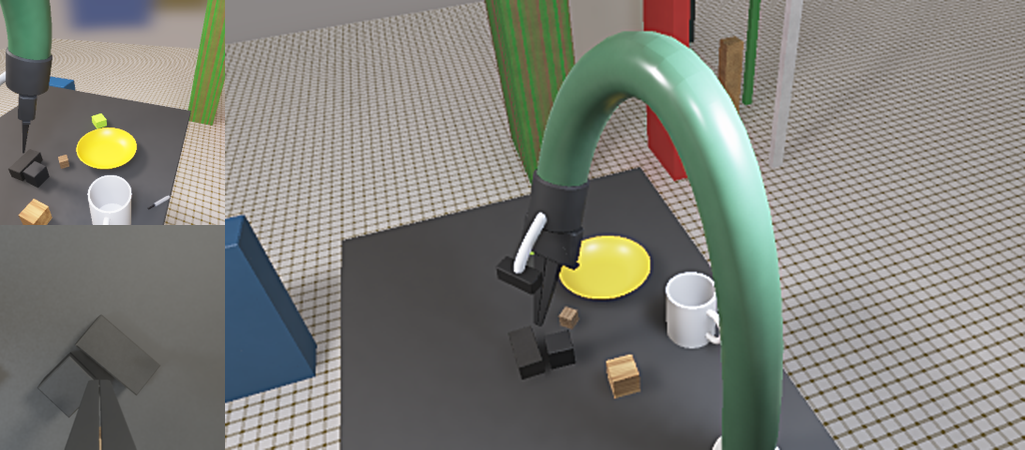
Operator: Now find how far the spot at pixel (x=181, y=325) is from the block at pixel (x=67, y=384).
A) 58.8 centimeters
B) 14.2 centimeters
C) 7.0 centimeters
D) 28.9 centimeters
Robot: B
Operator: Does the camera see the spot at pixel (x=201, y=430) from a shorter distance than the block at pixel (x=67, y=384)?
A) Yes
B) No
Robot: B
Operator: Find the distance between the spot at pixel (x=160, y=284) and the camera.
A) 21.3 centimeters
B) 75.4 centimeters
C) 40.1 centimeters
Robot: A
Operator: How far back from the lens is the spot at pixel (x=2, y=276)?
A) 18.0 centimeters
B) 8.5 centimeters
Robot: A
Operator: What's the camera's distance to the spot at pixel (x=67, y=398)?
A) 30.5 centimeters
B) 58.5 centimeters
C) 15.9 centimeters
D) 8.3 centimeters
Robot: C
